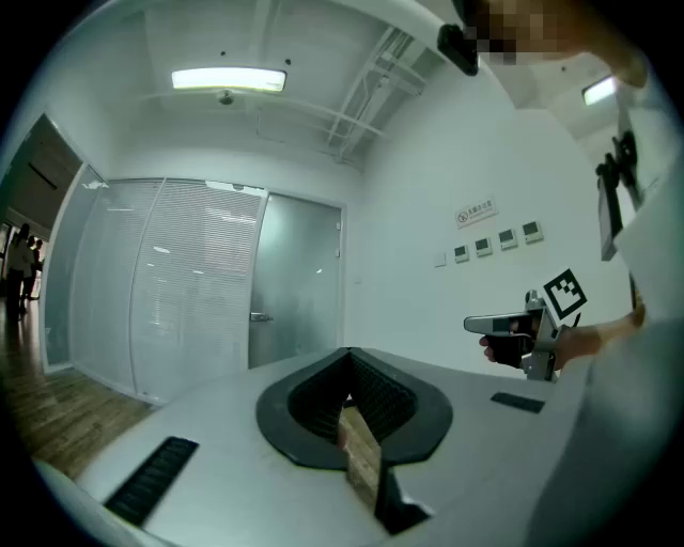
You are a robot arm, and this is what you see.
camera to the door at x=300, y=290 distance pls
Answer: The camera is 1.55 meters from the door at x=300, y=290.
What is the distance between the camera and point x=328, y=300?
Answer: Point x=328, y=300 sits about 1.66 meters away.
Which one is more distant from the lens: point x=197, y=222 or point x=342, y=151?
Answer: Point x=342, y=151, it's more distant.
Which would the camera see as farther away: point x=448, y=246 or point x=333, y=180?
Answer: Point x=333, y=180 is deeper.
For my depth test, please say which of point x=366, y=168 and point x=302, y=211 is the farther object.
Answer: Point x=366, y=168 is farther.
Distance, the door at x=300, y=290 to point x=302, y=211?
Answer: That's roughly 0.88 meters.
